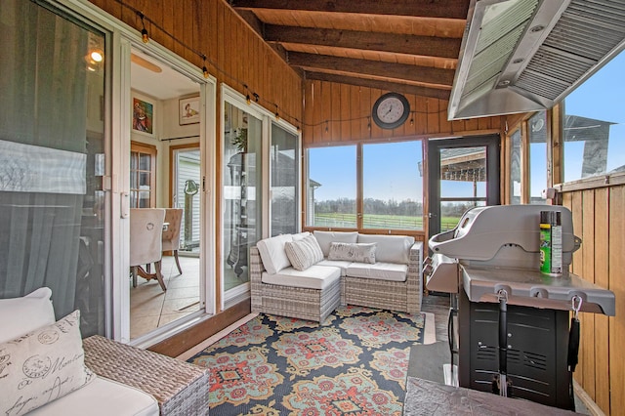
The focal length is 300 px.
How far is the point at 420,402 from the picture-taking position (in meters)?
1.21

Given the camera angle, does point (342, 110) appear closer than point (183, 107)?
Yes

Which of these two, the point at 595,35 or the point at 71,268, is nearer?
the point at 595,35

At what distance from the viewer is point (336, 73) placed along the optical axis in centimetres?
443

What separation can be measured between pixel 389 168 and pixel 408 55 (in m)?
1.62

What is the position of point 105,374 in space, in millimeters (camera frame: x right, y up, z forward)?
(-937, -755, 1358)

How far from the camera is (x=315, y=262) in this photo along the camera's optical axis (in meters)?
3.72

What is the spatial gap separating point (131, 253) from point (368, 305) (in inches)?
105

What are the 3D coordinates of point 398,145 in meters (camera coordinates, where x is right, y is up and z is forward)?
(1.24, 0.89, 4.30)

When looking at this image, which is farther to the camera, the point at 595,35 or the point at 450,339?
the point at 450,339

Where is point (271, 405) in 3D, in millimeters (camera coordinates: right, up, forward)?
(-239, -1168, 1770)

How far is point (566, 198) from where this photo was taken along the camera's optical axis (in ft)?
6.83

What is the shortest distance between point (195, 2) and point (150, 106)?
3665mm

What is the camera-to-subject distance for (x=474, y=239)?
59.2 inches

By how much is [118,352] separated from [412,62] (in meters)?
3.86

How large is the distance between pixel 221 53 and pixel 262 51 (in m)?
0.89

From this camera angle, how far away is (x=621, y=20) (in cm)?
113

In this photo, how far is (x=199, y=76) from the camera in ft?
8.55

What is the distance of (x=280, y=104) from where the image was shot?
407 cm

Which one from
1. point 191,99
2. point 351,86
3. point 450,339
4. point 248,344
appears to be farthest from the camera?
point 191,99

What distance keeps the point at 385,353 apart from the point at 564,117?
2183mm

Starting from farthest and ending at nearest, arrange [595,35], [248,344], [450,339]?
1. [248,344]
2. [450,339]
3. [595,35]

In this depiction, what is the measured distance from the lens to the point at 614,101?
160 cm
